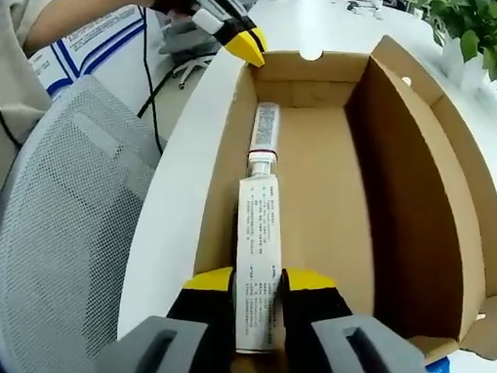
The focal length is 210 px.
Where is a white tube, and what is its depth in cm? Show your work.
Pixel: (263, 148)
Edge pixels: (252, 138), (277, 140)
Size in the image = √((277 - 252)² + (140 - 138)²) = 25 px
Real size ≈ 2.6 cm
Depth = focal length × real size / size in the image = 210 × 2.6 / 25 = 21.8 cm
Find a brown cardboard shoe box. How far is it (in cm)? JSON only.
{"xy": [391, 209], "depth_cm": 16.2}
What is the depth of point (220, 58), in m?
0.413
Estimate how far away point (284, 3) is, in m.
0.795
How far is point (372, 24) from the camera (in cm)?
52.5
